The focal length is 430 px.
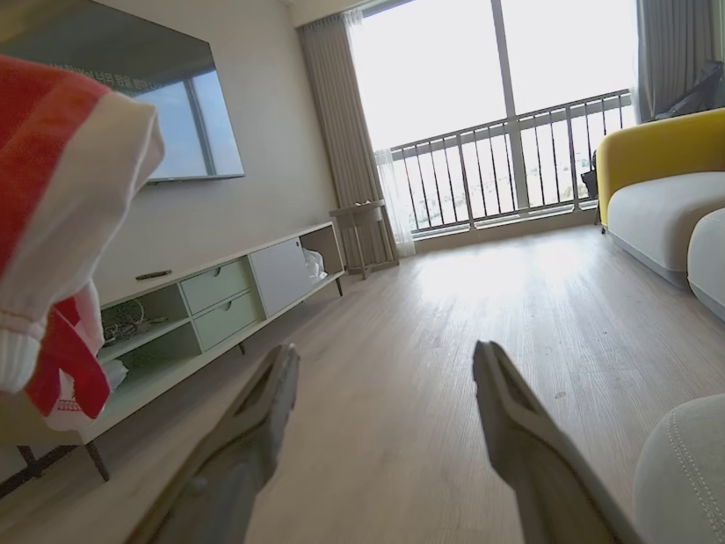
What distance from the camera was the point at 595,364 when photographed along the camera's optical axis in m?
1.169

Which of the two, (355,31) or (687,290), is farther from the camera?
(355,31)

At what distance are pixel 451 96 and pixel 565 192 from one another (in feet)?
3.578

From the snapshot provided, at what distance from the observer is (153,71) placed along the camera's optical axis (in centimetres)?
184.8

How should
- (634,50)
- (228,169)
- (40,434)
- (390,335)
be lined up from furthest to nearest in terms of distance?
1. (634,50)
2. (228,169)
3. (390,335)
4. (40,434)

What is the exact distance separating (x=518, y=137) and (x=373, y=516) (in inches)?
115.12

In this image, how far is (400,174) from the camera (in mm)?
3437

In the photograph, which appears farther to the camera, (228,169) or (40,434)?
(228,169)

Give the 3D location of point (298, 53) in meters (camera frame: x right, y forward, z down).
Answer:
(-0.462, 3.200, -1.588)

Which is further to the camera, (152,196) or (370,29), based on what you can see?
(370,29)

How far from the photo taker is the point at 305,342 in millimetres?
1969

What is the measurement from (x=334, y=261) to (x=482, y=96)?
5.502ft

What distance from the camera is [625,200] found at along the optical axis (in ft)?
6.322

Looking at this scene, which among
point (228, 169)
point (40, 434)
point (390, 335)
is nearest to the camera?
point (40, 434)

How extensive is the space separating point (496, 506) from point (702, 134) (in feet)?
6.892

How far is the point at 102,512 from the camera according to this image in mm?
1071

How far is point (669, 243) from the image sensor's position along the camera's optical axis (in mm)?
1410

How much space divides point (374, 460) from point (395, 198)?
8.377ft

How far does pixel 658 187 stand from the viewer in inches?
69.09

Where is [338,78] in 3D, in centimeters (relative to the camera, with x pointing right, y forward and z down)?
(-16.8, 318.2, -139.8)

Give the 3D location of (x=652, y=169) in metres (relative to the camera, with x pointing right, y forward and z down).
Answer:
(1.456, 2.109, -0.518)

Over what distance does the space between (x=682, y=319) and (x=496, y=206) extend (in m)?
2.111

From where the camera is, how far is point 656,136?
2077 mm
